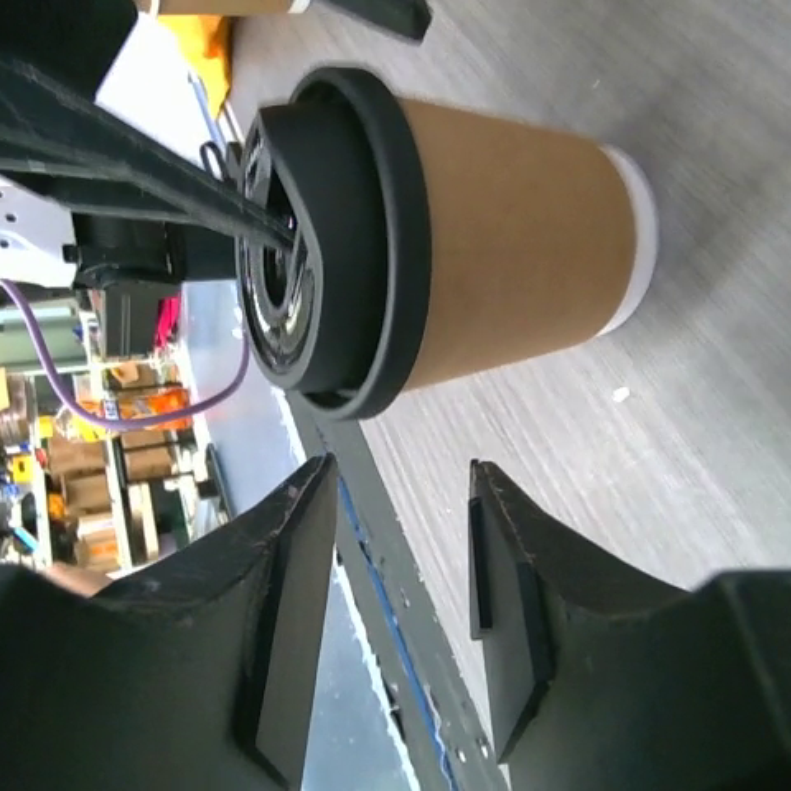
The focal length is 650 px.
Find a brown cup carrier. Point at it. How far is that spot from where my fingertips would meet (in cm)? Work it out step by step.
Where the fingertips would meet: pixel (399, 472), depth ≈ 14.9 cm
Brown cup carrier: pixel (468, 243), depth ≈ 14.3 cm
Ahead = object depth − fingertip depth = 14.3 − 14.9 = -0.6 cm
Right of the fingertips ≈ 1.6 cm
Down from the fingertips ≈ -5.1 cm
Total distance = √(ahead² + right² + down²) = √((-0.6)² + 1.6² + (-5.1)²) = 5.4 cm
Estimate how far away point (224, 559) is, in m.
0.085
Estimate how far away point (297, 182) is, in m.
0.133
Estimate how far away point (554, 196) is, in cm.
15.9
